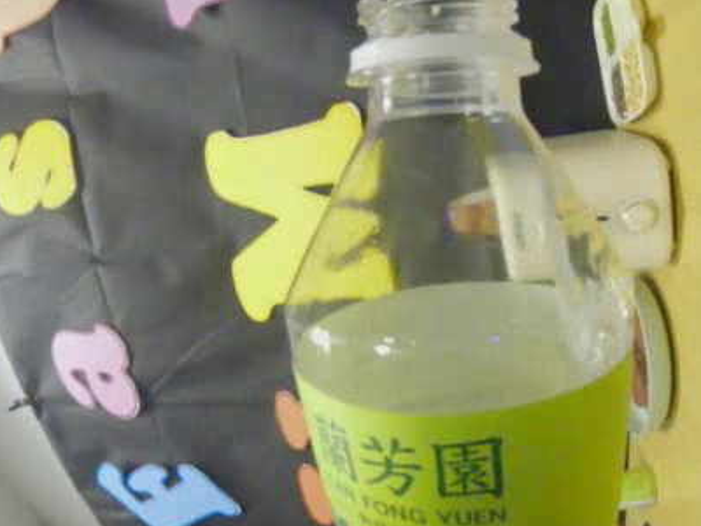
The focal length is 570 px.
the white appliance @ [621, 195] vs pixel [479, 334] closest	pixel [479, 334]
depth of the bottle @ [463, 395]	78mm
lens-to-pixel [297, 42] distance	776mm
pixel [389, 146] depth (from camera)	94mm
depth to pixel [83, 305]	1061mm
